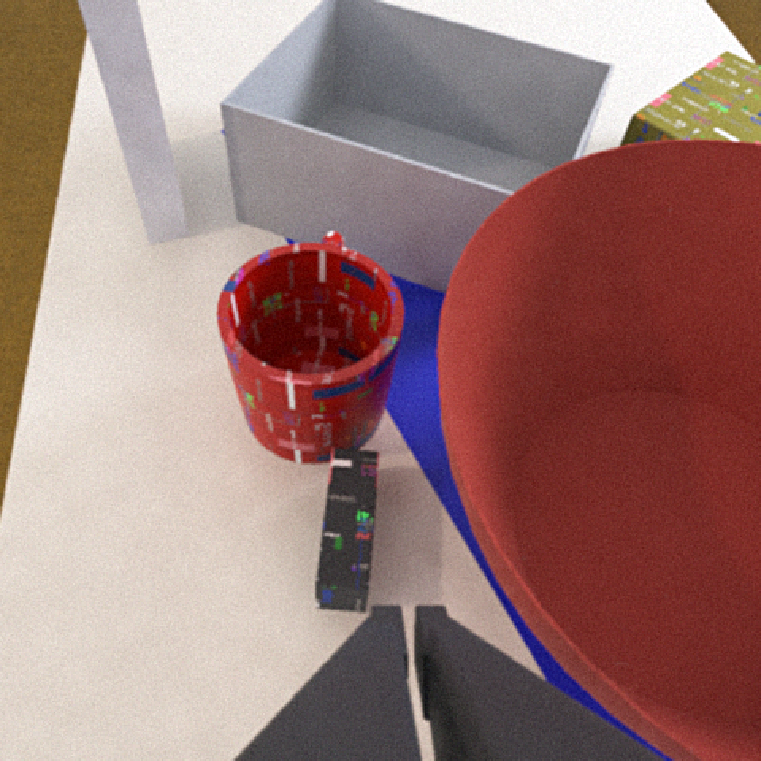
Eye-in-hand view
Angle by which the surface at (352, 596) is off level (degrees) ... 89°
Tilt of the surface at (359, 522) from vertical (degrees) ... 90°
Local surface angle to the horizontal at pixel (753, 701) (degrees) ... 0°
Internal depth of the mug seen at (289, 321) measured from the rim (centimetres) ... 6.9 centimetres
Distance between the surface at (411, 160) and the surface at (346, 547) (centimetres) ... 18.8 centimetres
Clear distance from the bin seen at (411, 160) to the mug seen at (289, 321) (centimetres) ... 3.4 centimetres
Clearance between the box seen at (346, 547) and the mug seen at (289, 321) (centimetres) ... 0.6 centimetres
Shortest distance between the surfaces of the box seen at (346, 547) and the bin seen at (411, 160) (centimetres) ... 12.7 centimetres
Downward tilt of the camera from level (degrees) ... 55°
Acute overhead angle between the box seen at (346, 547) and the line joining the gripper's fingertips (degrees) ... 86°
